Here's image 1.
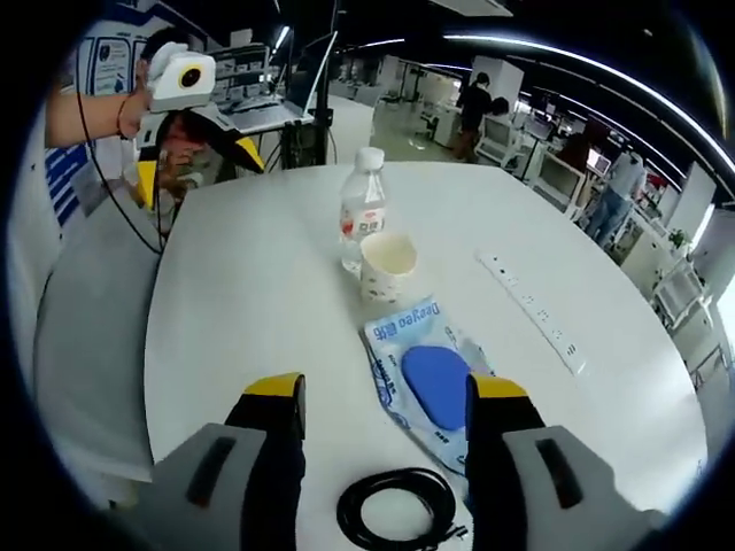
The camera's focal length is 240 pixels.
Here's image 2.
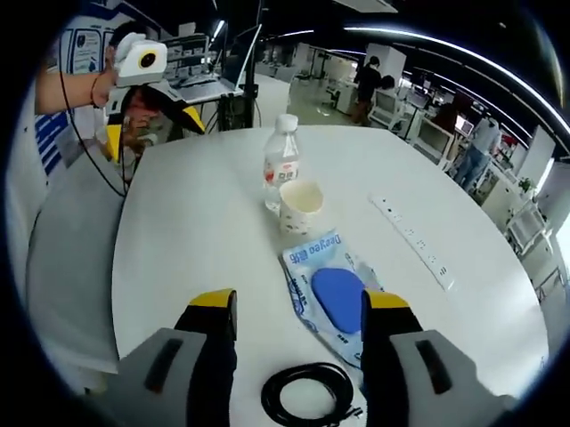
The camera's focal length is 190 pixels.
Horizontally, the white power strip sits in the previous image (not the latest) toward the right.
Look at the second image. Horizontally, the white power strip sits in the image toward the right.
